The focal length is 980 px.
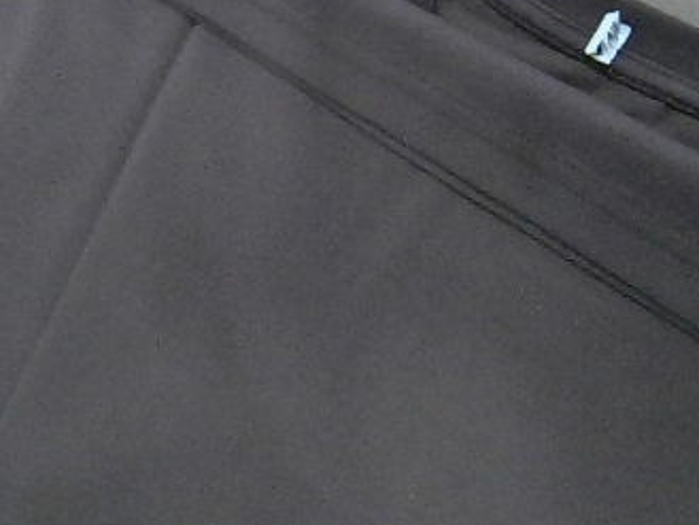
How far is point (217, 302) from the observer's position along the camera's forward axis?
0.346m

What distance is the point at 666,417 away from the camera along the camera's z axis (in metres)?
0.296

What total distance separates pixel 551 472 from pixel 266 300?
4.28 inches

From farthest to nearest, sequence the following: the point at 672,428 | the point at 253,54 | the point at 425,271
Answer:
1. the point at 253,54
2. the point at 425,271
3. the point at 672,428

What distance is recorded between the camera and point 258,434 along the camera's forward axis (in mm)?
337

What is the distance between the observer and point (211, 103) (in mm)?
352

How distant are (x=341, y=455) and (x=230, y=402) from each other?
4.4 cm

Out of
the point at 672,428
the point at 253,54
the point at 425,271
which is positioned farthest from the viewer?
the point at 253,54

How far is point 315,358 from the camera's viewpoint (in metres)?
0.332

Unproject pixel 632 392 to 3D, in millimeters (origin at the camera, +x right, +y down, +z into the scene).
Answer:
(83, 38, 300)

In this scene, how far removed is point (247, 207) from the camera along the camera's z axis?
344 millimetres

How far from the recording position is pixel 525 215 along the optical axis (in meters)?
0.313

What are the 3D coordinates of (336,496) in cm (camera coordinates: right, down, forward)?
(-0.4, 7.7, 32.7)

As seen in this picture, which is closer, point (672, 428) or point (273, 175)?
point (672, 428)

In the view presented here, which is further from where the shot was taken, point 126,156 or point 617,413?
point 126,156

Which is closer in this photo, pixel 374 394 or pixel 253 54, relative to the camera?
pixel 374 394

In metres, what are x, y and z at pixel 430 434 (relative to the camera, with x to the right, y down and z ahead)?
(0.026, 0.055, 0.318)

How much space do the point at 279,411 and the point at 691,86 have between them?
16.6 cm

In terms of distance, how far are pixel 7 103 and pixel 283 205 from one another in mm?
129

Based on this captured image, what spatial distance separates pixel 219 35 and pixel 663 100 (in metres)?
0.154

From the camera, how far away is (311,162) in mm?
338

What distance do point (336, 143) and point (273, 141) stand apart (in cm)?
2.4

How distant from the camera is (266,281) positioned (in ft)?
1.116
